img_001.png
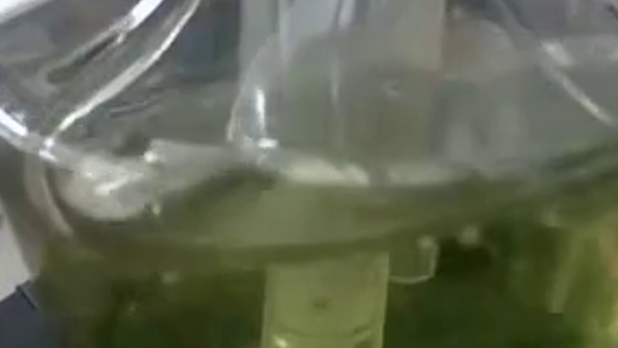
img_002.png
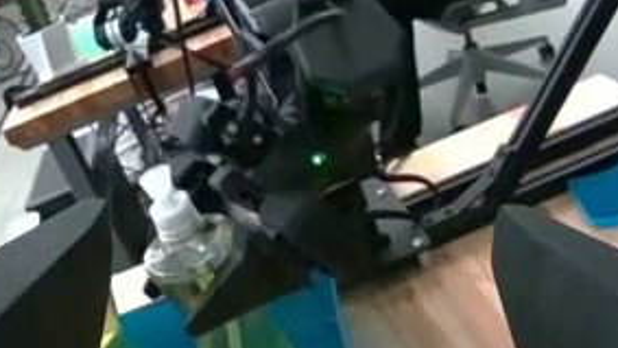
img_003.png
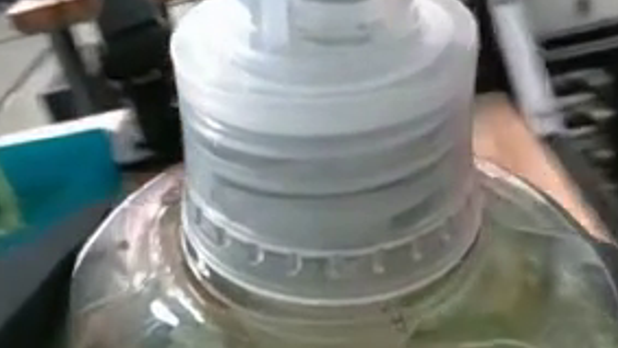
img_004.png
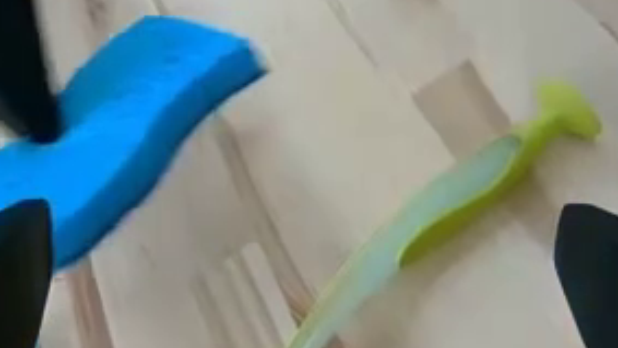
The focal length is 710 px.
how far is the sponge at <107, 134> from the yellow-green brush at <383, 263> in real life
About 13.0 centimeters
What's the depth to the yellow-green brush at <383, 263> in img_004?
About 30.0 centimeters
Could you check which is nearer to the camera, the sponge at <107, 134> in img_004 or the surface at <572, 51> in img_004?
The sponge at <107, 134> in img_004
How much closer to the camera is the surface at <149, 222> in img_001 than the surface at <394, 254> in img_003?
2.1 centimeters
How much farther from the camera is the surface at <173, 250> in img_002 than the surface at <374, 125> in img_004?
12.1 centimeters
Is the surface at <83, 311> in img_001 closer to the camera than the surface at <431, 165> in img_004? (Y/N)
Y
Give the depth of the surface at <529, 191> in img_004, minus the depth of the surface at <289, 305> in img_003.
21.2 centimeters
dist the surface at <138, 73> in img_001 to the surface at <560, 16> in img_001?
About 3.8 centimeters
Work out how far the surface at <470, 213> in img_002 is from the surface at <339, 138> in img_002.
About 30.1 centimeters
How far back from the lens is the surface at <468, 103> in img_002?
About 254.2 centimeters
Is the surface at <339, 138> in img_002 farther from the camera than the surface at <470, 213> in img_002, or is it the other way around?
The surface at <470, 213> in img_002
